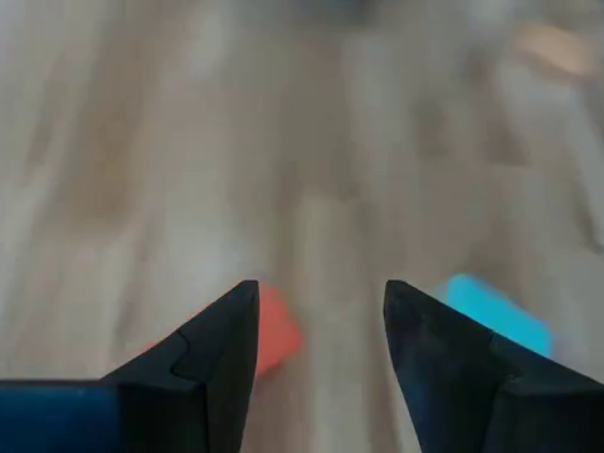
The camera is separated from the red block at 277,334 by 191mm.
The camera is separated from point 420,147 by 268mm.
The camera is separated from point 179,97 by 224mm.
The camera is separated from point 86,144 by 197mm.
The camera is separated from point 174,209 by 199mm.
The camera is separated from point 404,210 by 244mm.
